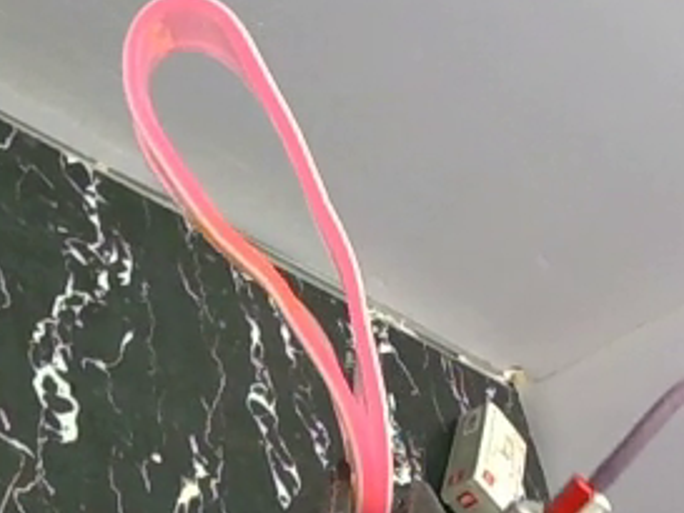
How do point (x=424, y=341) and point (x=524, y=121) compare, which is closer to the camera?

Point (x=524, y=121)

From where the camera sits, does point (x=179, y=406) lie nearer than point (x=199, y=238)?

Yes

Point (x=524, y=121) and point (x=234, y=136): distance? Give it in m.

0.210m

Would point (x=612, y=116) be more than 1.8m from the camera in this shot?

No

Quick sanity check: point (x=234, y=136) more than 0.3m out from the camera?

Yes

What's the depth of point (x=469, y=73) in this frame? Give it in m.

0.677m

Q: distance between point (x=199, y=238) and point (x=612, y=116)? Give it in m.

0.317m

